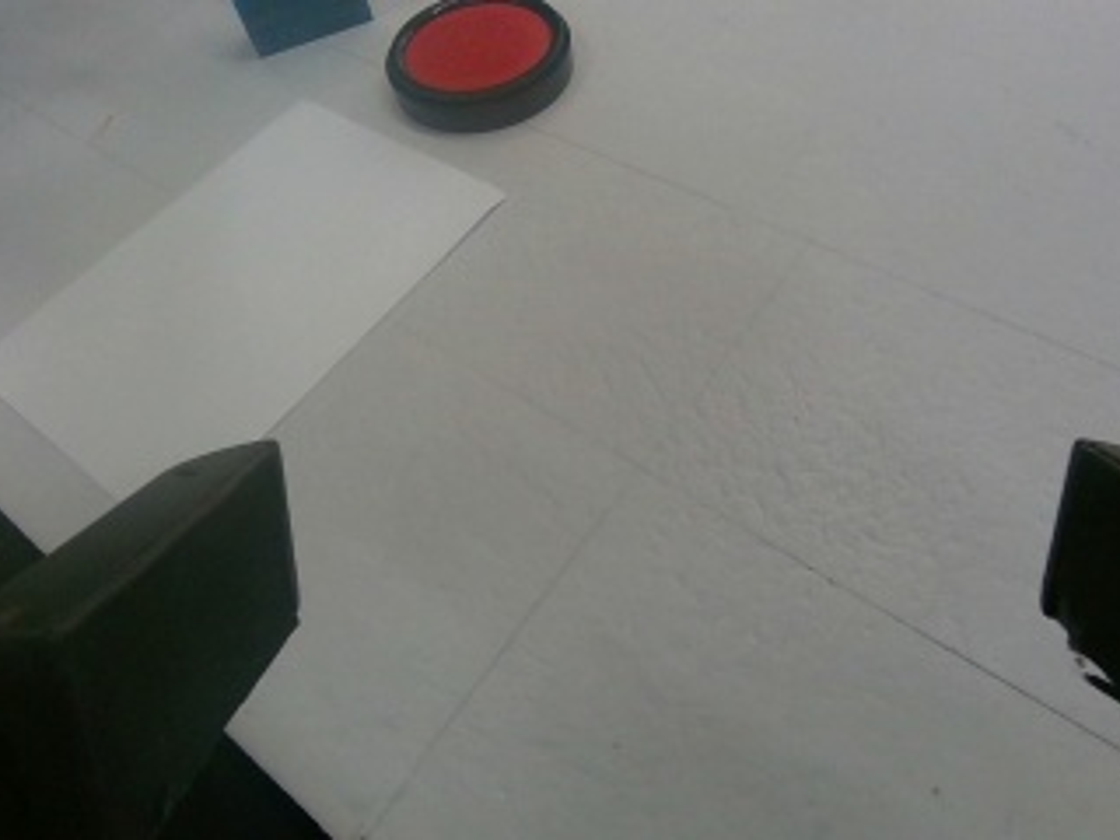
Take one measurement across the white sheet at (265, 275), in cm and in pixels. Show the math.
Actual size ≈ 14.6 cm
Endpoints: (61, 446), (416, 150)
Size in pixels = √((416 - 61)² + (446 - 150)²) = 462 px
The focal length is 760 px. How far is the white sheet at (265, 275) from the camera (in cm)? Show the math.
Depth = focal length × actual size / size in pixels = 760 × 14.6 / 462 = 24.0 cm
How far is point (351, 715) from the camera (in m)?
0.17
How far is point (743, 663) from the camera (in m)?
0.17
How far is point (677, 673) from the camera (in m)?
0.17
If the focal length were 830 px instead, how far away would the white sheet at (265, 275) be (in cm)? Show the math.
Depth = focal length × actual size / size in pixels = 830 × 14.6 / 462 = 26.2 cm
